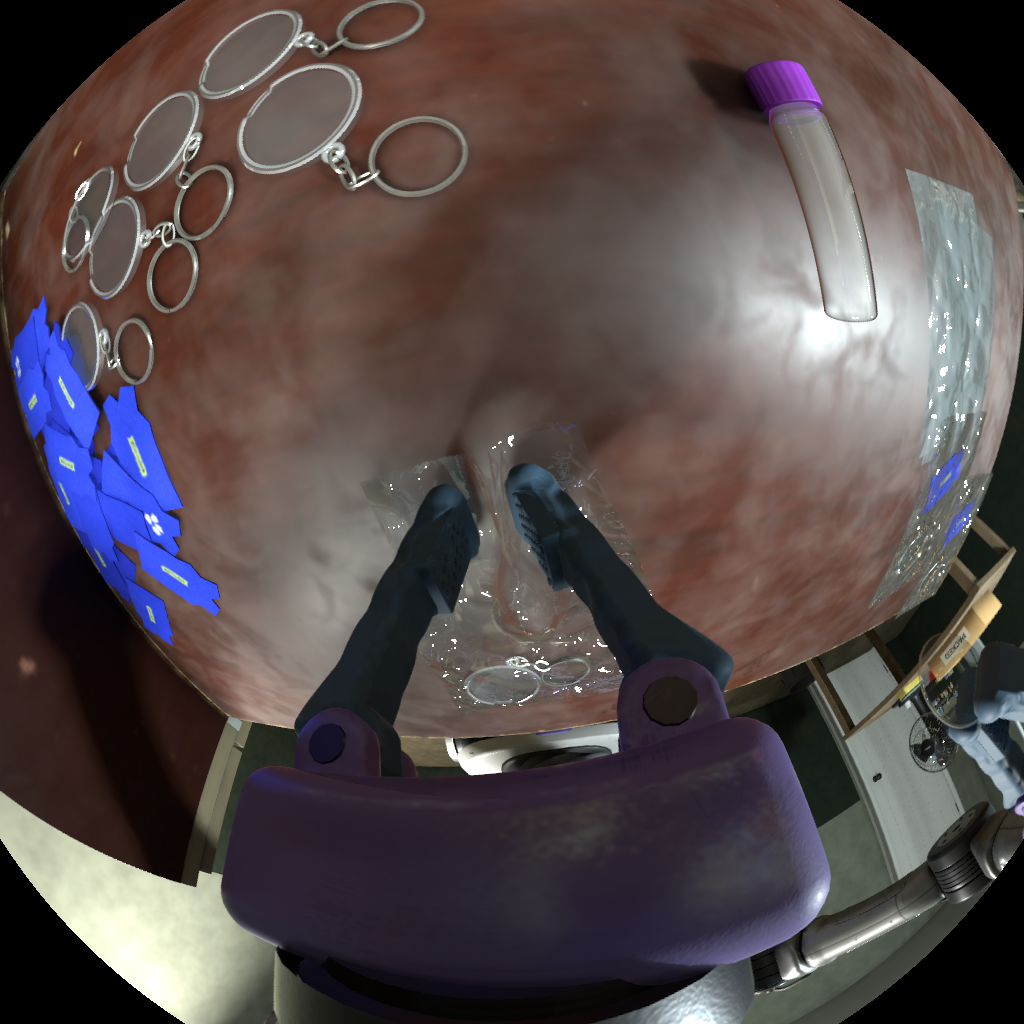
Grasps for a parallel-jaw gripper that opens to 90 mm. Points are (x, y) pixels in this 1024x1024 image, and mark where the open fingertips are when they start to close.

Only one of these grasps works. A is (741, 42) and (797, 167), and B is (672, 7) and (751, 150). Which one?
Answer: A

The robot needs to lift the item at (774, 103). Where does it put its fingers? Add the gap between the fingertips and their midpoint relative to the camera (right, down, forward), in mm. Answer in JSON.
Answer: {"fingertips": [[730, 51], [811, 151]], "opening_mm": 50, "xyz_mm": [97, -153, 44]}

